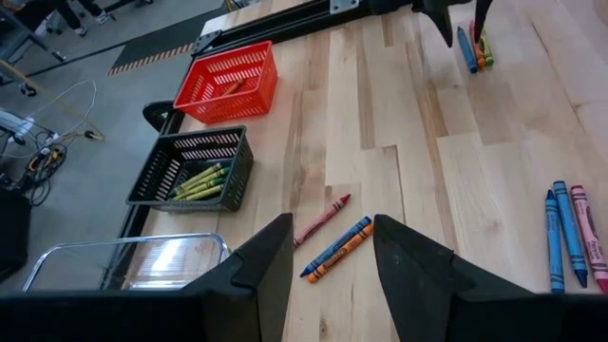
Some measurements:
To approach the pink crayon at (577, 190) from the side away from the red crayon at (338, 204), do I come in from the left or right, in the camera view?
Answer:
right
In the camera image, the blue crayon at (366, 221) is present on which side of the pink crayon at (577, 190): left or right?
Answer:
left
